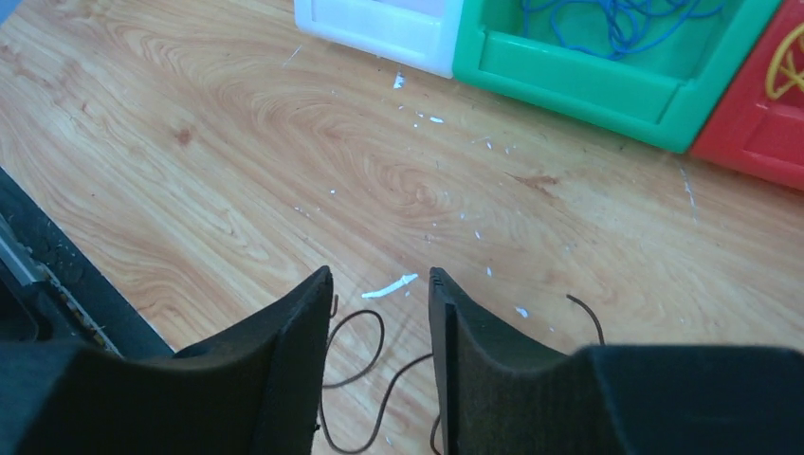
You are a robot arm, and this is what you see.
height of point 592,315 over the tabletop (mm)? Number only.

0

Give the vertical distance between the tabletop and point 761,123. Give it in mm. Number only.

44

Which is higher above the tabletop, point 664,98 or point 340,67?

point 664,98

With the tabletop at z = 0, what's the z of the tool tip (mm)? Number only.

78

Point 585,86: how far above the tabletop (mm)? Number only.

39

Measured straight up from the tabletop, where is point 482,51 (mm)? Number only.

42

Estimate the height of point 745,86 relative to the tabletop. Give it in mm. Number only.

54

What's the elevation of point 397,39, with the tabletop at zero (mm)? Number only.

36

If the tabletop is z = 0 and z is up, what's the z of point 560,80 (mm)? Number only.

39

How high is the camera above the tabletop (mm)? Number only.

217

